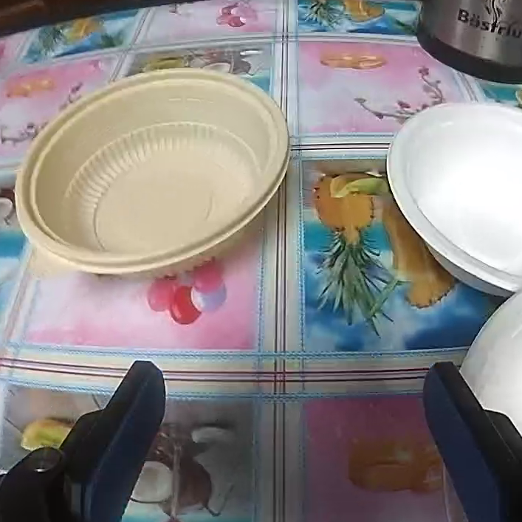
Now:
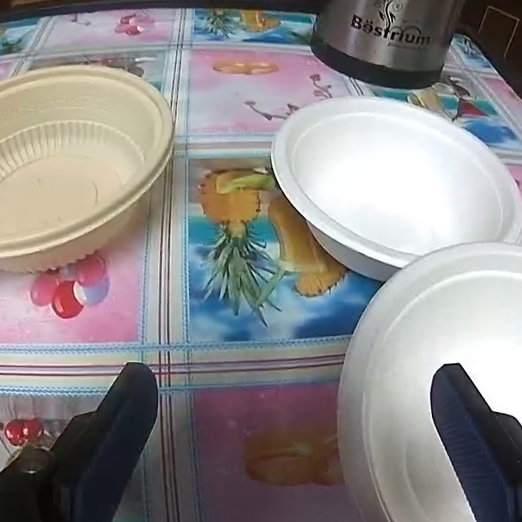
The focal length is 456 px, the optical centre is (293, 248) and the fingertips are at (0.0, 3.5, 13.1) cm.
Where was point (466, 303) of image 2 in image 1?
out of view
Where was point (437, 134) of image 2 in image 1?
out of view
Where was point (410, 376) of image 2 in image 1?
[511, 395]
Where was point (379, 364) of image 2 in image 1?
[487, 383]
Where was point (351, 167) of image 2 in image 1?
[464, 176]
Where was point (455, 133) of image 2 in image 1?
out of view
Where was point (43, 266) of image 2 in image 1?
[160, 273]
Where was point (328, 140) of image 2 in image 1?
[441, 148]
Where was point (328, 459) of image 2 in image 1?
[427, 468]
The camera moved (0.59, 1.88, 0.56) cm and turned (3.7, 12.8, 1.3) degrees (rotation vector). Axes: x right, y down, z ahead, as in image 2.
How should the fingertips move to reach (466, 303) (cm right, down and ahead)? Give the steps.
In image 1: out of view, so can't triangulate
Depth by eye ≈ 17.0 cm
Right of the camera ≈ 6.8 cm
Down from the camera ≈ 2.1 cm
From the fingertips = (right, down, depth) - fingertips = (6.8, 2.1, 17.0) - (0.0, 3.5, 13.1) = (6.8, -1.4, 3.9) cm
Between the fingers? no
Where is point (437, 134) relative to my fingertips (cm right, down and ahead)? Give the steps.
In image 1: out of view, so can't triangulate
Depth by eye ≈ 25.0 cm
Right of the camera ≈ 8.4 cm
Down from the camera ≈ -6.7 cm
From the fingertips = (right, down, depth) - fingertips = (8.4, -6.7, 25.0) - (0.0, 3.5, 13.1) = (8.4, -10.2, 11.9) cm
Between the fingers? no
